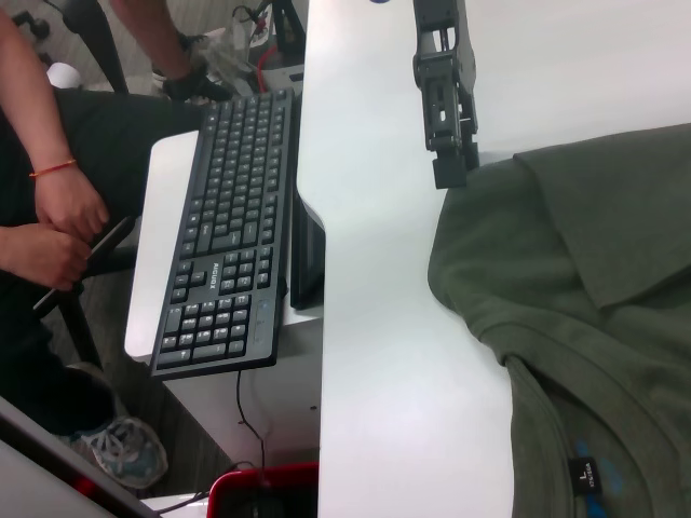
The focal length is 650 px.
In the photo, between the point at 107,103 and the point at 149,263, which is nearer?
the point at 149,263

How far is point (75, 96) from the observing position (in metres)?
1.063

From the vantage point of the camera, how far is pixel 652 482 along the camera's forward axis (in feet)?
0.986

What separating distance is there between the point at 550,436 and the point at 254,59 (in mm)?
1702

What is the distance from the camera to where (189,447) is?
118.4 cm

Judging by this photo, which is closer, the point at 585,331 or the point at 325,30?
the point at 585,331

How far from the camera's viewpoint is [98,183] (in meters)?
1.042

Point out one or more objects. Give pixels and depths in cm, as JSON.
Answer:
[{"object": "neck label", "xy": [583, 475], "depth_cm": 29.9}]

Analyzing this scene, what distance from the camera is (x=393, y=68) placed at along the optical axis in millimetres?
566

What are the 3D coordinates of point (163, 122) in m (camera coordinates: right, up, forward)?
(-0.295, 0.218, 1.032)

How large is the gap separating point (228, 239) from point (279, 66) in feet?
3.695

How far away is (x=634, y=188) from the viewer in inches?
16.14

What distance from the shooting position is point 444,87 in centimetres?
34.6

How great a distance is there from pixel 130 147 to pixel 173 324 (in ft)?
1.495

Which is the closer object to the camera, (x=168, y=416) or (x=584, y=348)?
(x=584, y=348)

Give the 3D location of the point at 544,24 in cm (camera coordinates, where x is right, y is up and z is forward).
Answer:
(16.2, 19.9, 55.4)

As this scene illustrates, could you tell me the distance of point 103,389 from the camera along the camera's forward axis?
43.66 inches

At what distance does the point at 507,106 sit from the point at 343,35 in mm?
196
